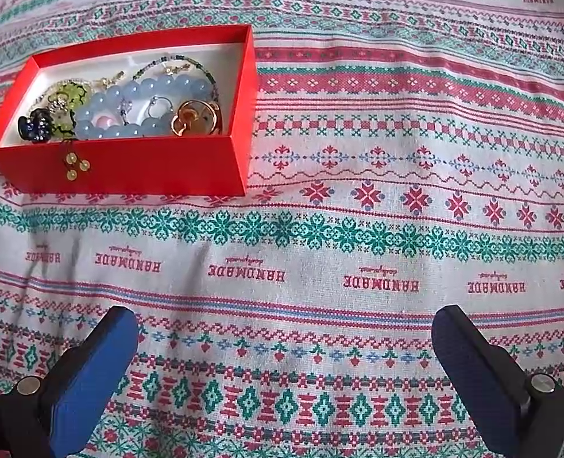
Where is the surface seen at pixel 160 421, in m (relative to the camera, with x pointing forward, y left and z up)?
(0.152, 0.061, -0.098)

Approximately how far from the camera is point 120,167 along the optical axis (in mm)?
182

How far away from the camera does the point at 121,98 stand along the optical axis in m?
0.190

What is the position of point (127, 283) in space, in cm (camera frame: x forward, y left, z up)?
(18.8, 8.9, -3.2)

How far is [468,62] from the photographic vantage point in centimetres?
23.9

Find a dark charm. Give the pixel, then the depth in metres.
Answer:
[37,124], 0.176 metres

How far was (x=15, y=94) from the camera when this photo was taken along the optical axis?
191mm

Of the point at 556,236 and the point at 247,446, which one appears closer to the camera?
the point at 247,446

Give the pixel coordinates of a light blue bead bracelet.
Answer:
(138, 107)

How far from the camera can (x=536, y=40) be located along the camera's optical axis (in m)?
0.253

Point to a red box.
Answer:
(161,165)

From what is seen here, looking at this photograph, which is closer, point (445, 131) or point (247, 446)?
point (247, 446)

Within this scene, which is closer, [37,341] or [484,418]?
[484,418]

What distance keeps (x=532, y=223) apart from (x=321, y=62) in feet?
0.629

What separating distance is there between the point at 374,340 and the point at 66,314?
175 millimetres

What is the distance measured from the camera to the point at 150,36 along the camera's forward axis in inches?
7.83

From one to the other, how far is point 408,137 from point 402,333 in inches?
4.78

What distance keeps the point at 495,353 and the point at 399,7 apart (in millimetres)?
326

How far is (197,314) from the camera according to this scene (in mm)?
178

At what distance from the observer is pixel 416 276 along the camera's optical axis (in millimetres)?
179
